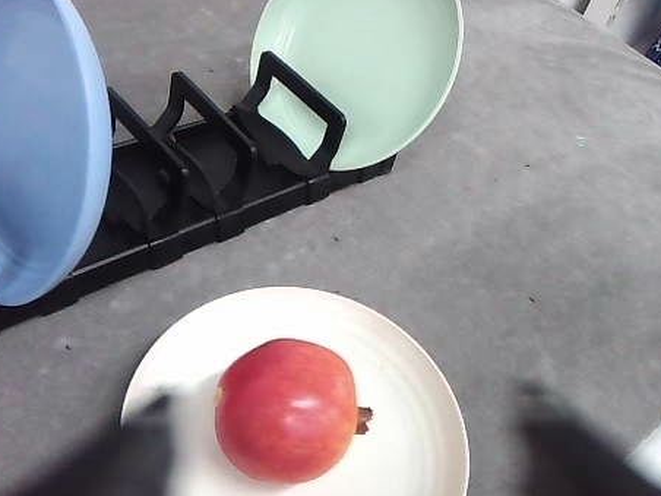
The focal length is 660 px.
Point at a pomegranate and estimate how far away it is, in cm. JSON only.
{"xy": [290, 417], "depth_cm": 34.3}
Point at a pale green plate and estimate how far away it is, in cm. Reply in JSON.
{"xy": [364, 16], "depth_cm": 58.5}
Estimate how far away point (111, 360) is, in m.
0.418
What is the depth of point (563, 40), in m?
0.920
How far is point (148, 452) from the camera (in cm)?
9.7
